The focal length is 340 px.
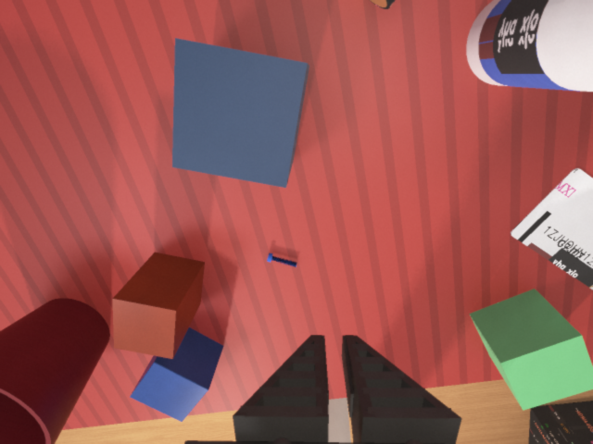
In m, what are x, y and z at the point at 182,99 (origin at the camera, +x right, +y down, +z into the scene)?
(-0.050, -0.054, 0.149)

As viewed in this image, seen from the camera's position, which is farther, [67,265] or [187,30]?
[67,265]

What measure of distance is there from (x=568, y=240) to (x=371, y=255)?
0.128m

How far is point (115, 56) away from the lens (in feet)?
0.637

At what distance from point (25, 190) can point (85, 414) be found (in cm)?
22.4

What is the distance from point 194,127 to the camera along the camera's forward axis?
0.503 feet

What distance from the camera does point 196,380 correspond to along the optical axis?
23.9 centimetres

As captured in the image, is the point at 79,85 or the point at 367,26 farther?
the point at 79,85

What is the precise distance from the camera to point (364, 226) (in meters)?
0.228

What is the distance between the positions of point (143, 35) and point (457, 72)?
176 millimetres

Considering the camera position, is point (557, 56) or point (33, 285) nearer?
point (557, 56)

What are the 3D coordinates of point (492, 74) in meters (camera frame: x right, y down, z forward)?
(0.097, -0.073, 0.169)

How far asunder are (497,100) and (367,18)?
0.087 metres

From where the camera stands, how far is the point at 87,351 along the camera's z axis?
0.245 meters

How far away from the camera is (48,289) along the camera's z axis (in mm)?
264

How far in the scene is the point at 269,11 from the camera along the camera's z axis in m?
0.181

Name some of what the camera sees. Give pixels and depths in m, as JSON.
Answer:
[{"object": "card", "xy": [563, 227], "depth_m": 0.220}, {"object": "block", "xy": [236, 112], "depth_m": 0.150}, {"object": "cube", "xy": [535, 349], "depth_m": 0.205}, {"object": "cup", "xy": [47, 368], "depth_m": 0.211}, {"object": "bolt", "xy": [281, 260], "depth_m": 0.237}, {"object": "bottle", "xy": [534, 44], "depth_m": 0.127}]

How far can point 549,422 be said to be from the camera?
1.241 m
